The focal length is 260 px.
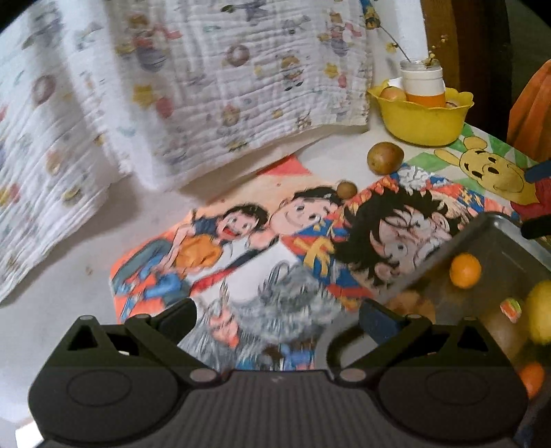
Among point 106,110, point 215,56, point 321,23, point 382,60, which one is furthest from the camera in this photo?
point 382,60

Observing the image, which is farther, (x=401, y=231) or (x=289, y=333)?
(x=401, y=231)

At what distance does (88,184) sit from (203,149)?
0.160 meters

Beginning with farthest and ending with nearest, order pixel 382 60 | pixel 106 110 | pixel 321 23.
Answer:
pixel 382 60, pixel 321 23, pixel 106 110

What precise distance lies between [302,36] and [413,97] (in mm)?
228

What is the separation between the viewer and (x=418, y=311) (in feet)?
0.556

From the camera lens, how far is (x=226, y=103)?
30.9 centimetres

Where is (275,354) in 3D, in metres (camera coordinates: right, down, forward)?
(-0.002, 0.105, 0.216)

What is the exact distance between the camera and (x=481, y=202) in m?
0.273

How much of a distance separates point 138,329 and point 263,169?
0.381 meters

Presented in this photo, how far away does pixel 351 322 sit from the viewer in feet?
0.698

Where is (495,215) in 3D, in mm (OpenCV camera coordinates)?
(281, -29, 239)

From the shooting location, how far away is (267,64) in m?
0.310

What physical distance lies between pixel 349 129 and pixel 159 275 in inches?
17.33

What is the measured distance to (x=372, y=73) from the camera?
1.413ft

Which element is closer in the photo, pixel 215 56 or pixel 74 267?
pixel 215 56

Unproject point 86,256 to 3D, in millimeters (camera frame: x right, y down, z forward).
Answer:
(-308, 29, 326)

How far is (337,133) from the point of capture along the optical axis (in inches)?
18.44

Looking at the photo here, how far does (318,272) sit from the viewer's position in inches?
10.79

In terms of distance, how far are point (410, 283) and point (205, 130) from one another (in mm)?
302

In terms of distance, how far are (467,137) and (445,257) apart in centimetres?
36.3

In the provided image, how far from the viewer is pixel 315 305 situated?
24.8 centimetres

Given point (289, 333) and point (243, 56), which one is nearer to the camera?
point (289, 333)
